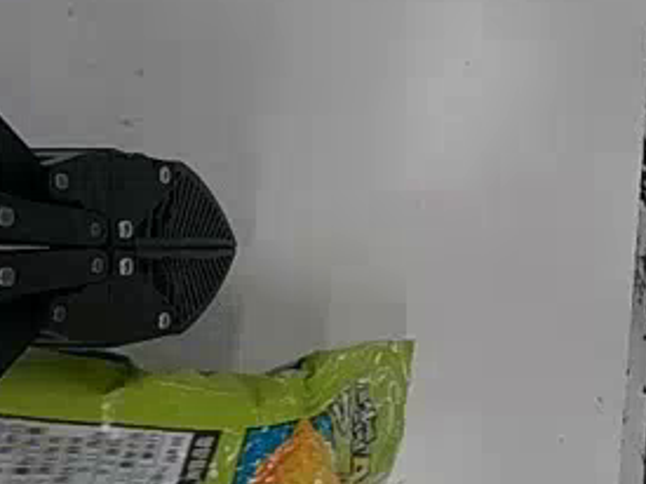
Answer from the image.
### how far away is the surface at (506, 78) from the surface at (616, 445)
29.5 cm

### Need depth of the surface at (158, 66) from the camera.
24.0 cm

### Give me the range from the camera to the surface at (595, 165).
37.8 cm

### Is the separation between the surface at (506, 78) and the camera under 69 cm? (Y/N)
Y

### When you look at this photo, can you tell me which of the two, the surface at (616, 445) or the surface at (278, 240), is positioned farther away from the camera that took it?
The surface at (616, 445)

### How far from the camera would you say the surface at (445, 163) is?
31.1 cm

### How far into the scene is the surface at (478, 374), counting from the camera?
31.5 cm

